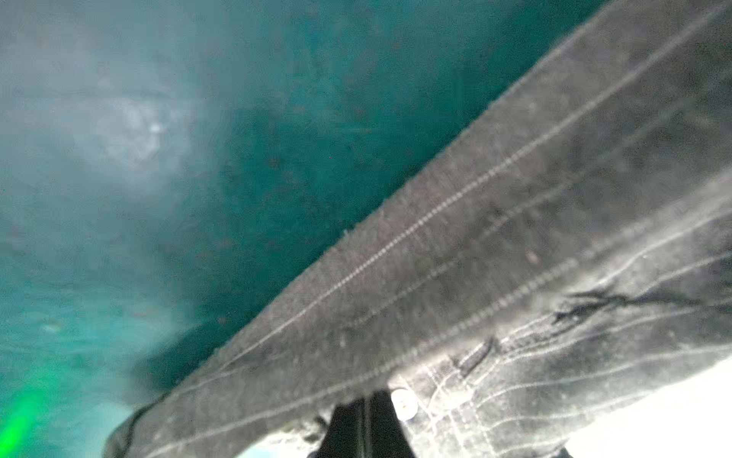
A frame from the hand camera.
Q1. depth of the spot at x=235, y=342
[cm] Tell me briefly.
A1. The range from the camera to the spot at x=235, y=342 is 7.7 centimetres.

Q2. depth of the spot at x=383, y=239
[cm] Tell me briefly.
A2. The range from the camera to the spot at x=383, y=239 is 6.4 centimetres.

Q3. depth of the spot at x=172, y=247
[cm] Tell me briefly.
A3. The range from the camera to the spot at x=172, y=247 is 6.0 centimetres.

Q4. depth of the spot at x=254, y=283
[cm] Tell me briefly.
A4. The range from the camera to the spot at x=254, y=283 is 7.3 centimetres.

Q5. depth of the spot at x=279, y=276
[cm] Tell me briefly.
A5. The range from the camera to the spot at x=279, y=276 is 7.3 centimetres.

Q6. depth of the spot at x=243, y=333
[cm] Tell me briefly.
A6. The range from the camera to the spot at x=243, y=333 is 7.6 centimetres.

